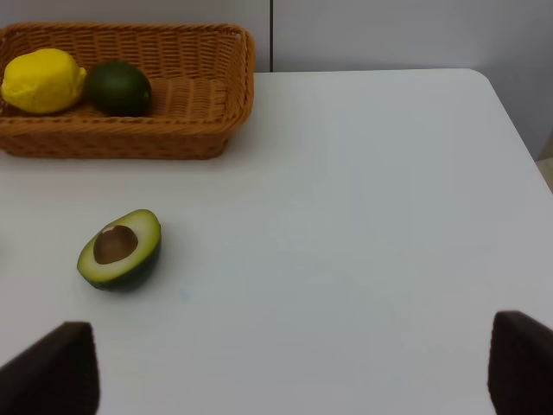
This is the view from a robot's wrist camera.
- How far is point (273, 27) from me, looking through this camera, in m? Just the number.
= 0.676
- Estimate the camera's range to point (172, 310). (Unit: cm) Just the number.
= 43.8
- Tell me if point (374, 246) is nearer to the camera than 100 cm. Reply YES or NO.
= YES.
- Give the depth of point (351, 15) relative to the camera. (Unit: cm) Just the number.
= 66.3
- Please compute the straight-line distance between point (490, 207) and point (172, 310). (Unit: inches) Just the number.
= 12.8
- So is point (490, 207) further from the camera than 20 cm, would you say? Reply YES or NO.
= YES.
